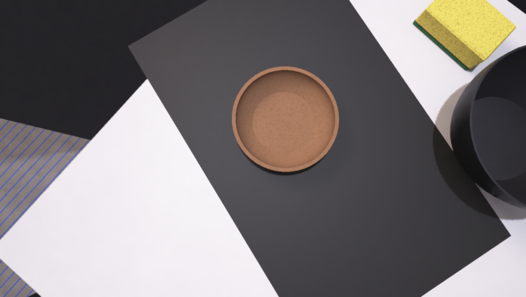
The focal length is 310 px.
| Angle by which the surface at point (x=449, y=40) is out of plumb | 0 degrees |
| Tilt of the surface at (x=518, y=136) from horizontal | 0 degrees |
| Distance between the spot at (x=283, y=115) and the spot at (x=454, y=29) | 21.2 centimeters |
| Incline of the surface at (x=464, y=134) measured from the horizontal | 86 degrees |
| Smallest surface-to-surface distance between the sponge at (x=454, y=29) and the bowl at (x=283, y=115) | 14.3 centimeters |
